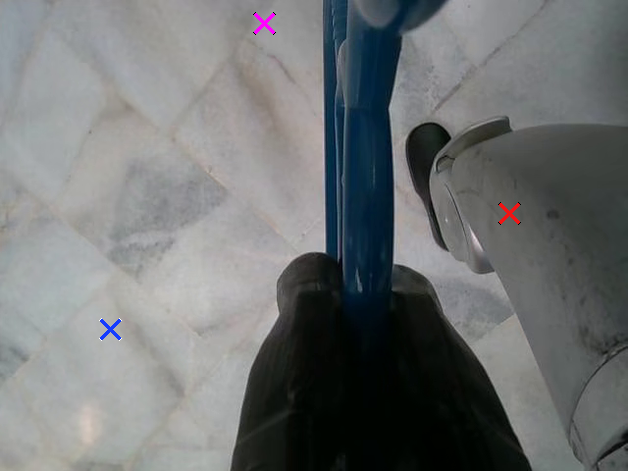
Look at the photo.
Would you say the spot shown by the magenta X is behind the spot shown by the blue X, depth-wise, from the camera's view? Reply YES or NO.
NO.
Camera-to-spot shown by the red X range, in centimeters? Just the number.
16.5
